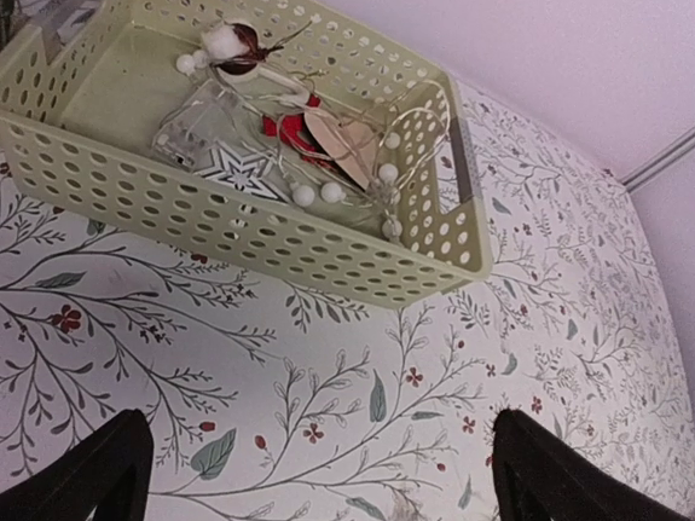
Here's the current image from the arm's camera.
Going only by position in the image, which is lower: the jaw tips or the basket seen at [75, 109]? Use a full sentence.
In the image, the jaw tips appear lower than the basket seen at [75, 109].
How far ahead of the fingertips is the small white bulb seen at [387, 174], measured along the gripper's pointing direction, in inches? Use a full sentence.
Along the tool axis, the small white bulb seen at [387, 174] sits beyond the tool tip by 10.2 in.
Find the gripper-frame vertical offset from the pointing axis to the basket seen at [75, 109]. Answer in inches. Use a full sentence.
The gripper's vertical error to the basket seen at [75, 109], expressed in its own frame, is 2.3 in up.
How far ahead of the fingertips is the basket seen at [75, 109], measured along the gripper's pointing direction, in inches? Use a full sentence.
Along the tool axis, the basket seen at [75, 109] sits beyond the tool tip by 7.7 in.
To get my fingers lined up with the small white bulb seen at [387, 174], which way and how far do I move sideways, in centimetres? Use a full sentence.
The off-center distance of the small white bulb seen at [387, 174] from the gripper centerline is 5.4 cm right.
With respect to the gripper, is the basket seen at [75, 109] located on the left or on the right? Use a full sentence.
Relative to the gripper, the basket seen at [75, 109] is on the left.
